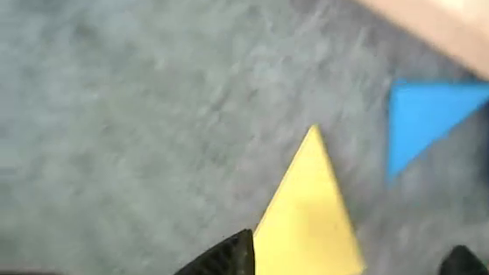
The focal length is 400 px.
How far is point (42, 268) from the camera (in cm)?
17.7
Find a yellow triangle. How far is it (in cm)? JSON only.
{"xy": [301, 226], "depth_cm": 16.8}
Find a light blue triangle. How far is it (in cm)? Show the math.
Pixel: (425, 116)
Endpoints: (401, 81), (443, 134)
Size in the image = √((443 - 401)² + (134 - 81)²) = 68 px
Physical size ≈ 2.5 cm
Depth = focal length · physical size / size in the image = 400 · 2.5 / 68 = 14.7 cm
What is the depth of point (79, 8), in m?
0.133
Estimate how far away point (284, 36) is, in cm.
13.8
